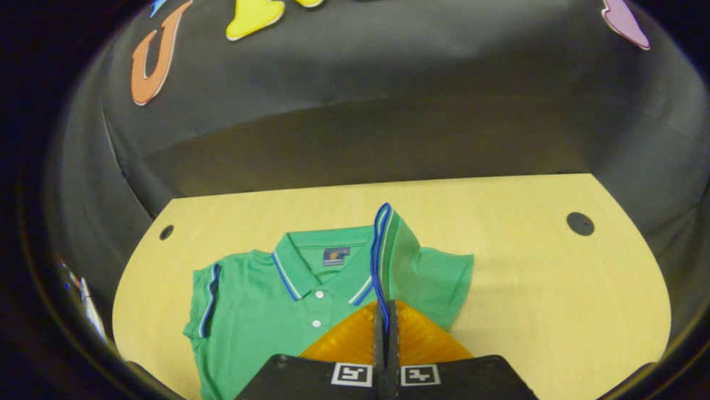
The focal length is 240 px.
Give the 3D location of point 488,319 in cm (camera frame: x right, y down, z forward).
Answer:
(12.8, 13.8, 17.2)

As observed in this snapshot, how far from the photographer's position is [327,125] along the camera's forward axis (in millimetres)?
303

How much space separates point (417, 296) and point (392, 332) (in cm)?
12.9

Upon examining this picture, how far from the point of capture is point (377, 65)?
0.737 feet

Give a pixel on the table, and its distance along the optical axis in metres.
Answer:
[560, 298], 0.155 metres

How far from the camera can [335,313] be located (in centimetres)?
21.3

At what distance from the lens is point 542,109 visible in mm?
214

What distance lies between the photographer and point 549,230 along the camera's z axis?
9.10 inches

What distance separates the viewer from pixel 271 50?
0.230 m

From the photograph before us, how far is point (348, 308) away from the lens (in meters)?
0.215

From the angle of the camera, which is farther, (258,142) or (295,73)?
(258,142)

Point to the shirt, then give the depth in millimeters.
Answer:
(258, 312), 227 millimeters

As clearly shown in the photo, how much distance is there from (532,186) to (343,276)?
1.128 feet

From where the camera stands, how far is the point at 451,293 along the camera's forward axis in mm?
206

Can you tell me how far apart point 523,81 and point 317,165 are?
33.7 centimetres

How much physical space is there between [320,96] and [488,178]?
30.7cm

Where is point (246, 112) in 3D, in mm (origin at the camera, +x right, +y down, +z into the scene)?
(-172, -149, 301)

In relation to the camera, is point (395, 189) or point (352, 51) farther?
point (395, 189)

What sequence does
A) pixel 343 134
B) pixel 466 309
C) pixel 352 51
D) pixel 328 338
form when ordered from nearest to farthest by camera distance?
pixel 328 338, pixel 466 309, pixel 352 51, pixel 343 134
